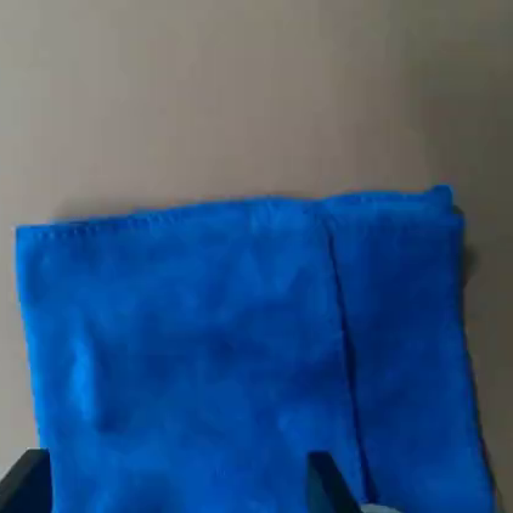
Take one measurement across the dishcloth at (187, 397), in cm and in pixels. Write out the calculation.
Real span ≈ 16.9 cm
Edge pixels: (34, 415), (469, 364)
Apparent span = √((469 − 34)² + (415 − 364)²) = 438 px
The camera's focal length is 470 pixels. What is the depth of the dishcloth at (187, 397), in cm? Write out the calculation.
Distance = focal length × real span / apparent span = 470 × 16.9 / 438 = 18.1 cm
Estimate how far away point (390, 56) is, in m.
0.199
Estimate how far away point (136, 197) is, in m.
0.188
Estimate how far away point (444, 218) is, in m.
0.187
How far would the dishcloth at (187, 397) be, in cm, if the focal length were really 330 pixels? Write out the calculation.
Distance = focal length × real span / apparent span = 330 × 16.9 / 438 = 12.7 cm
